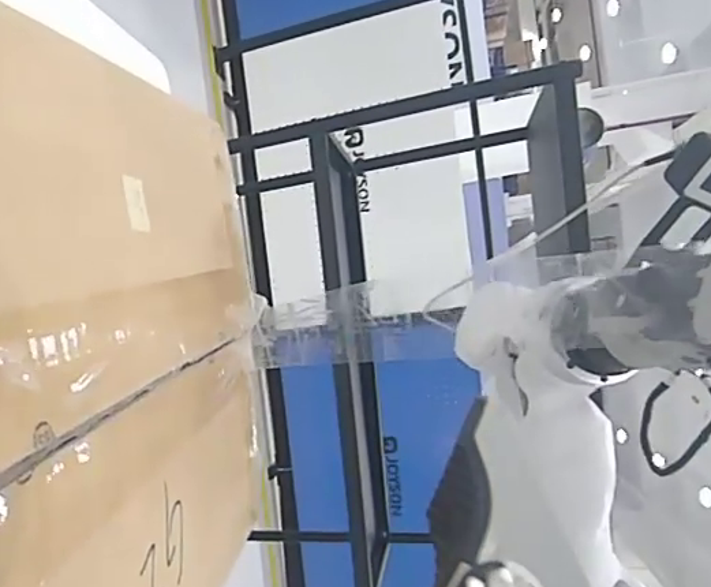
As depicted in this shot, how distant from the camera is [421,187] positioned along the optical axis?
123.77 inches

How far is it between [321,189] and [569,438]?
2.090 ft

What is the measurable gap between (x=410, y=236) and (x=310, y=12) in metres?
1.125

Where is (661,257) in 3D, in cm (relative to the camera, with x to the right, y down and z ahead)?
(16.3, -1.8, 42.1)

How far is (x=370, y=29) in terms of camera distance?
10.452 ft

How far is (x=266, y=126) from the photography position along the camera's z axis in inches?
127.71

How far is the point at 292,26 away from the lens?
3.219 m

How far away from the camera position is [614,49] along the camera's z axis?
532.5cm

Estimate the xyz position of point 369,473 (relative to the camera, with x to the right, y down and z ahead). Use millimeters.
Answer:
(29, 313, 1176)

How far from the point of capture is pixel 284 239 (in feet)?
10.450

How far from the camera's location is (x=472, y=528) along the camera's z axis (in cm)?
9.8

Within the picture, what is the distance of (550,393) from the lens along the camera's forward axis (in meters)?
0.541

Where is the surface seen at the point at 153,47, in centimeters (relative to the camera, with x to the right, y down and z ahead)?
(-73.8, -93.4, 246.2)

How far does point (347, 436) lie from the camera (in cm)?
106.3
